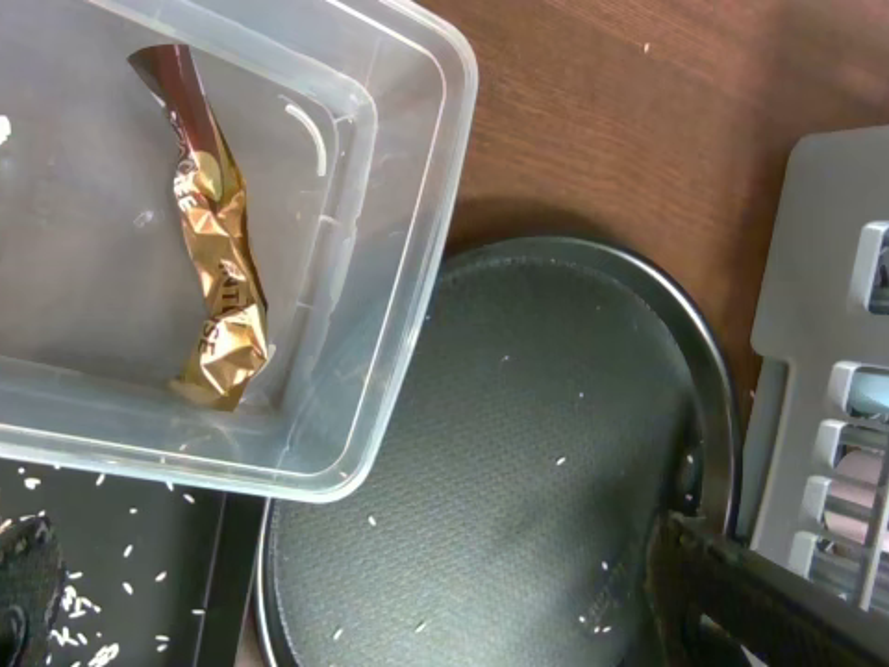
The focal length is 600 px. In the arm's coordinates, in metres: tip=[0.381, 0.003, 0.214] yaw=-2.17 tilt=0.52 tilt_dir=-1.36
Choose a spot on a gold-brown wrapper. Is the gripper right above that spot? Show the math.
Gold-brown wrapper: pixel (228, 360)
Where the gripper would land: (198, 372)
Gap right in the picture ≈ 0.013 m
Gap up in the picture ≈ 0.006 m
Picture right, in the arm's axes = (cos(yaw), sin(yaw)) = (cos(-2.17), sin(-2.17)) = (-0.564, -0.826)
Picture up, in the arm's axes = (-sin(yaw), cos(yaw)) = (0.826, -0.564)
Move = gap right · picture right + gap up · picture up = 0.013 · (-0.564, -0.826) + 0.006 · (0.826, -0.564) = (-0.002, -0.014) m
Target = tip + move = (0.381, 0.003) + (-0.002, -0.014) = (0.379, -0.011) m
Length of the move = √((-0.002)² + (-0.014)²) = 0.014 m
Lined up (within 0.02 m)? 0.014 < 0.02, so yes
